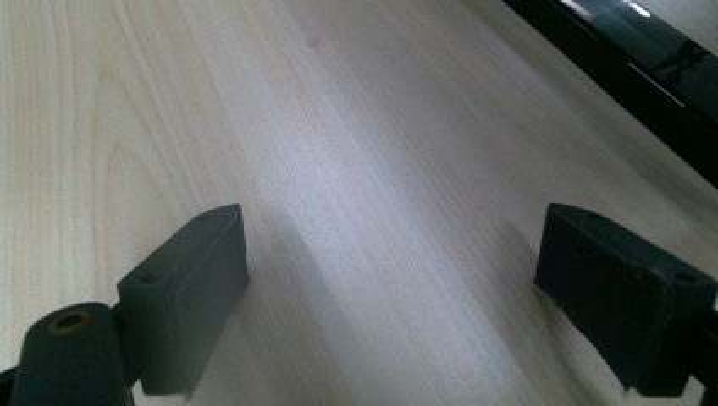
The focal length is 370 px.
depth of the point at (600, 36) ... 13.2 cm
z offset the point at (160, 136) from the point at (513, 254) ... 2.4 cm
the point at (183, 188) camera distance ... 11.9 cm
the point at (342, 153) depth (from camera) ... 12.4 cm
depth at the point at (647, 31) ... 13.1 cm
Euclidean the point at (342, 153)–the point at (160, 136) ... 6.5 cm
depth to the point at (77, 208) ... 11.6 cm
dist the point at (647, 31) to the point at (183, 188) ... 17.0 cm
